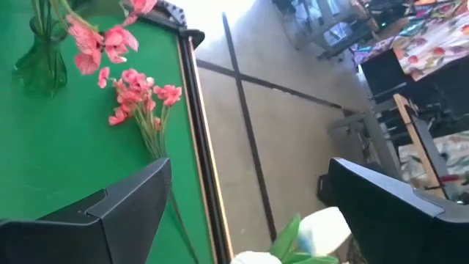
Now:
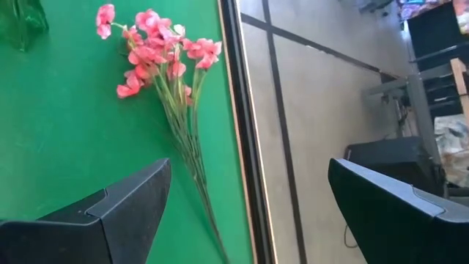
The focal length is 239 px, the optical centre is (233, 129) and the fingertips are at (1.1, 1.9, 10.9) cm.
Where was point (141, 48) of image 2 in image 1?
[125, 93]
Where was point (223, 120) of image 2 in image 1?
[184, 141]
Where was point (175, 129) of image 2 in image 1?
[148, 145]
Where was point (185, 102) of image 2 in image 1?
[155, 127]
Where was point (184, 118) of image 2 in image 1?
[155, 138]
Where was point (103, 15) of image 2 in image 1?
[102, 74]
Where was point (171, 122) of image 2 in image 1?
[145, 141]
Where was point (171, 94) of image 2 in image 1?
[146, 121]
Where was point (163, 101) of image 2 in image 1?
[140, 126]
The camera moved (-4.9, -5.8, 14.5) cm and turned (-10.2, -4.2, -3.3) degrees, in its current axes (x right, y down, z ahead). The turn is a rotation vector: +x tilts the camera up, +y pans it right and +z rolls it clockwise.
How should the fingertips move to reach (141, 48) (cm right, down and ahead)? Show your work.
Match in image 1: (125, 93)
Lens distortion: small
Without the rotation = (125, 93) rotated by (10.2, 4.2, 3.3) degrees = (145, 44)
Shift in x = 145 − 141 = 4 px, too small to triangulate
Estimated depth ≈ 26.4 cm
Right of the camera = (x − centre x) × depth ÷ focal length = (141 − 233) × 26.4 ÷ 239 = -10.2 cm
Down from the camera = (y − centre y) × depth ÷ focal length = (48 − 129) × 26.4 ÷ 239 = -8.9 cm
Offset = (right, down, depth) − fingertips = (-10.2, -8.9, 26.4) − (1.1, 1.9, 10.9) = (-11.3, -10.8, 15.5) cm
Is that point where the fingertips would close? no
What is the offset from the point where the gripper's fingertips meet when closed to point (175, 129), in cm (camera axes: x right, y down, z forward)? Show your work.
Match in image 1: (148, 145)
Lens distortion: small
Without the rotation = (148, 145) rotated by (10.2, 4.2, 3.3) degrees = (167, 98)
Shift in y = 98 − 129 = -31 px
Pixels from centre = 98 − 129 = -31 px
Depth = (focal length × move down − pixels from centre × move ahead) ÷ shift = (239 × (-5.8) − (-31) × 14.5) ÷ (-31) = (-1386.2 − (-449.5)) ÷ (-31) = -936.7 ÷ (-31) = 30.2 cm
Right of the camera = (x − centre x) × depth ÷ focal length = (175 − 233) × 30.2 ÷ 239 = -7.3 cm
Down from the camera = (y − centre y) × depth ÷ focal length = (129 − 129) × 30.2 ÷ 239 = 0.0 cm
Offset = (right, down, depth) − fingertips = (-7.3, 0.0, 30.2) − (1.1, 1.9, 10.9) = (-8.4, -1.9, 19.3) cm
Is that point where the fingertips would close? no
